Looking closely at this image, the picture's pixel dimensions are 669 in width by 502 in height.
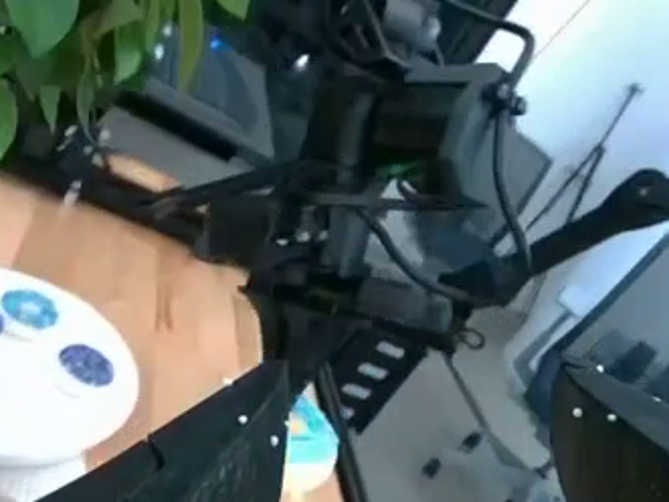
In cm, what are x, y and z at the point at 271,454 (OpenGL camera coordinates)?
(-0.9, -2.9, -9.3)

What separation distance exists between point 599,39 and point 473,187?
2.70 m

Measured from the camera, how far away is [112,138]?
851mm

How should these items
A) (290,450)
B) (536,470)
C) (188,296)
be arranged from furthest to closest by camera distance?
(536,470) > (188,296) > (290,450)

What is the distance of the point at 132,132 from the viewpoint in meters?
0.90

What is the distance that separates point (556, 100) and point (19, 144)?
2.51m

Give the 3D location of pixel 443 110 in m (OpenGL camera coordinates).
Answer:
(0.059, 0.075, -0.353)

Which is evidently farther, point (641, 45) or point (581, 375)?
point (641, 45)

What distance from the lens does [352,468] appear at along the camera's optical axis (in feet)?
2.08

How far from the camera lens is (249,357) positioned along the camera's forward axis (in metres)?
0.69

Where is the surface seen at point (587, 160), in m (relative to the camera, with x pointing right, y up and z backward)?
(1.137, 0.403, -2.930)

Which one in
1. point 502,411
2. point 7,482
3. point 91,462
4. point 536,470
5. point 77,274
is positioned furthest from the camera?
point 502,411

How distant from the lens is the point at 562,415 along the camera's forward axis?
92 millimetres

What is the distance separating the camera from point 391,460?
224.4 cm

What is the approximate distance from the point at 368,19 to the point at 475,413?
8.758ft

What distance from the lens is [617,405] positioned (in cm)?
8.3

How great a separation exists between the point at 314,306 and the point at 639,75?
9.311 feet

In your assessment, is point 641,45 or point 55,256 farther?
point 641,45

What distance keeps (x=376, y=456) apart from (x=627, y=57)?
1.94 meters

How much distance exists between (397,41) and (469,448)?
2465 millimetres

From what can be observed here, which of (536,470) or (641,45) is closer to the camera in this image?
(536,470)

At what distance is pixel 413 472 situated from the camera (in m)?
2.26

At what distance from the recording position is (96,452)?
1.560 ft
